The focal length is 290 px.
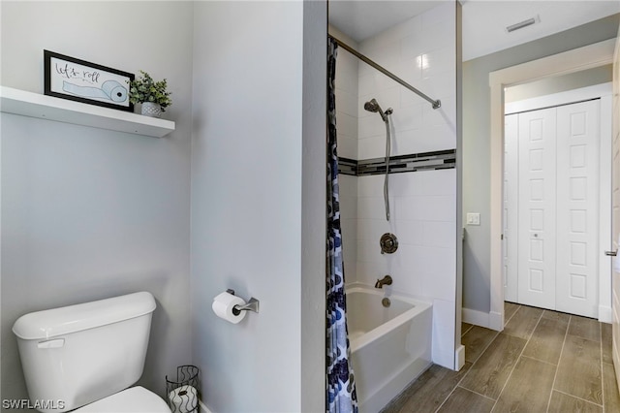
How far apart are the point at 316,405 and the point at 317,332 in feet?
0.86

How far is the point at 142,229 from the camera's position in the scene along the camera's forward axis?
1.46 m

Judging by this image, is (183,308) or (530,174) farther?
(530,174)

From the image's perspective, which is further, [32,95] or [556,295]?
[556,295]

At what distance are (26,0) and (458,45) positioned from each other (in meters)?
2.40

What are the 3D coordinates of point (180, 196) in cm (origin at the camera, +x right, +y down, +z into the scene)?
(-70, -6, 159)

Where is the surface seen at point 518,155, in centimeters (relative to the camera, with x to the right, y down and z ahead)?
(243, -59, 340)

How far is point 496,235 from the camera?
2.71 meters

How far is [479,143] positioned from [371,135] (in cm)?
113

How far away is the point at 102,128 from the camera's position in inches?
52.6

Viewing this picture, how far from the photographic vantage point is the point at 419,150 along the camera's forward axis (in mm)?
2230

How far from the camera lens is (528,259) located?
335 cm

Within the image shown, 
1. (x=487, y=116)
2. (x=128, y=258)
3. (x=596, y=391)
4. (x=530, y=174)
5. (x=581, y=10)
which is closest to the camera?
(x=128, y=258)

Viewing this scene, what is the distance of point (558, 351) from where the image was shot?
7.41 feet

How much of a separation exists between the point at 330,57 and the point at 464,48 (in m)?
2.17

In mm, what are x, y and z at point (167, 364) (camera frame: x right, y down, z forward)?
(-750, 827, 1534)

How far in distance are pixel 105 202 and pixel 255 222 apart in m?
0.75

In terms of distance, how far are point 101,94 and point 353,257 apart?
6.85ft

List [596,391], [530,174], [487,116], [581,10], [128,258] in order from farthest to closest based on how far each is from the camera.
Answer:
[530,174]
[487,116]
[581,10]
[596,391]
[128,258]

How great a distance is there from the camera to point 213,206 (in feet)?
4.74

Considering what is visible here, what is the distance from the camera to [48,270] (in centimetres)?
121

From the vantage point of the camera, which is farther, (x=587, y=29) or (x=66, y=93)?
(x=587, y=29)

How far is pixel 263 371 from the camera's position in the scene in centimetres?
115
